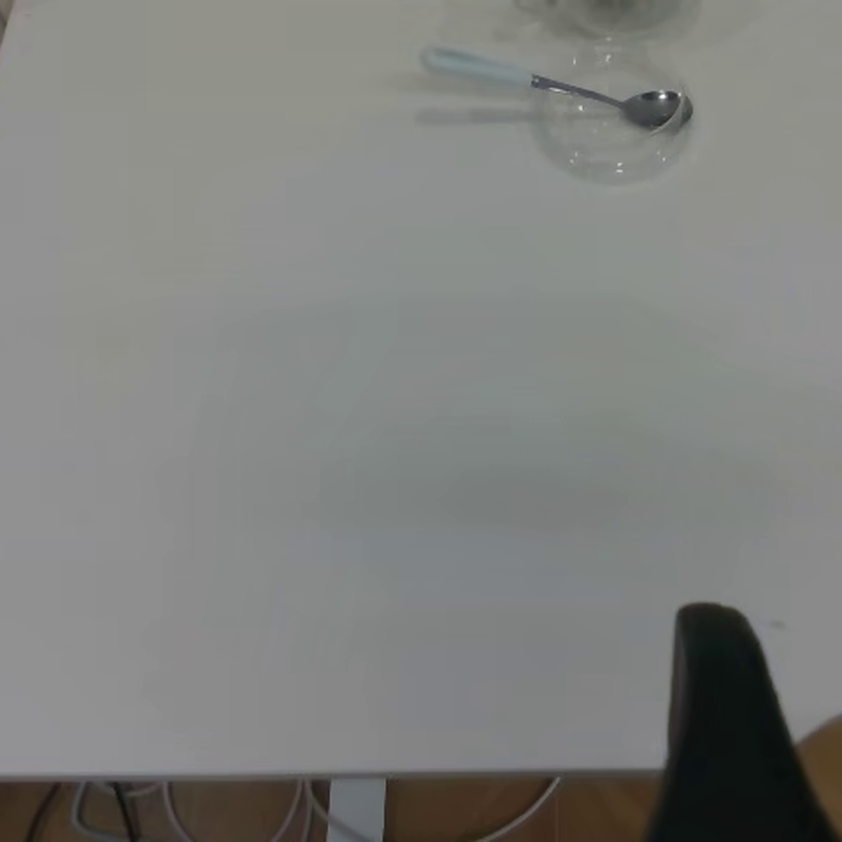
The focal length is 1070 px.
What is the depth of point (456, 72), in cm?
61.0
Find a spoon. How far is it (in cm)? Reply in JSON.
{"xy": [648, 109], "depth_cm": 59.4}
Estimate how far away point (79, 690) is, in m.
0.46
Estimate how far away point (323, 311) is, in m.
0.54
